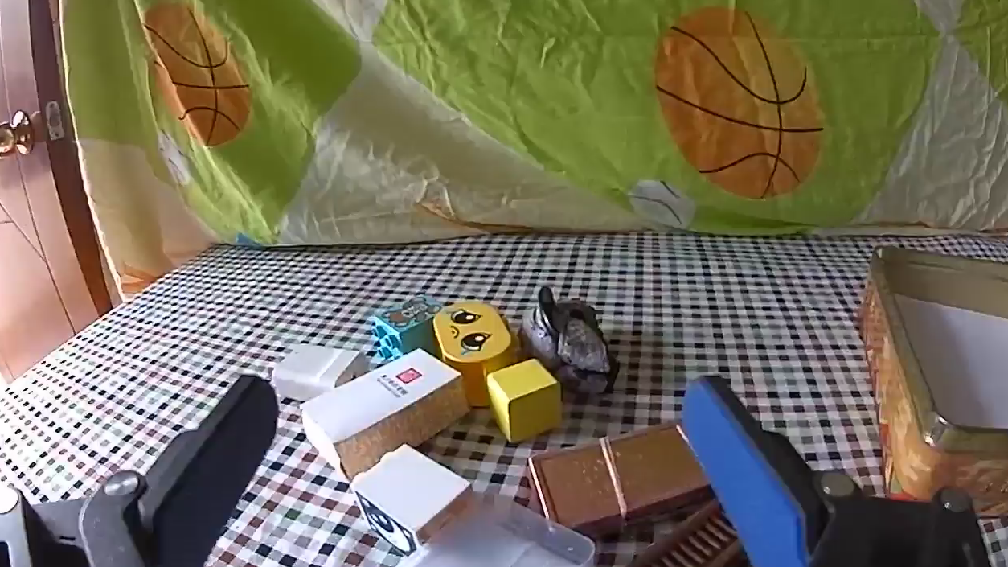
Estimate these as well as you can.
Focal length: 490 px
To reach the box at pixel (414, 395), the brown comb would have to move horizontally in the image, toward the left.
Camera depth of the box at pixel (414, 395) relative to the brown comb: farther.
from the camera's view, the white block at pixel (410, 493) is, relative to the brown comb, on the left.
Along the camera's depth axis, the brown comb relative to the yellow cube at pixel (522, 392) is closer.
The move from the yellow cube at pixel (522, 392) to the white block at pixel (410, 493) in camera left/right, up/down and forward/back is 47 mm to the left, 25 mm down and 56 mm back.
